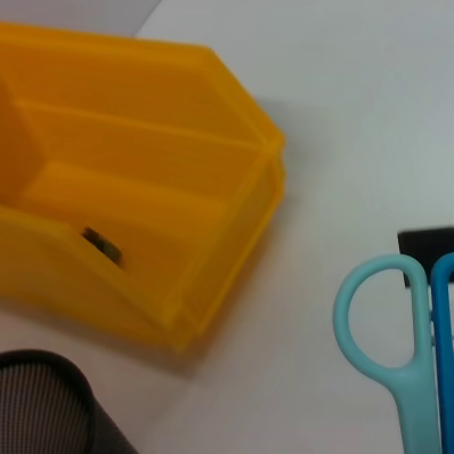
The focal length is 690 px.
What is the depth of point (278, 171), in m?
0.41
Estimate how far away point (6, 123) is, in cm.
48.1
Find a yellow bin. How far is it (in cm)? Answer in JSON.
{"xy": [61, 134], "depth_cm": 49.0}
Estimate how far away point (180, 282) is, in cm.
34.9
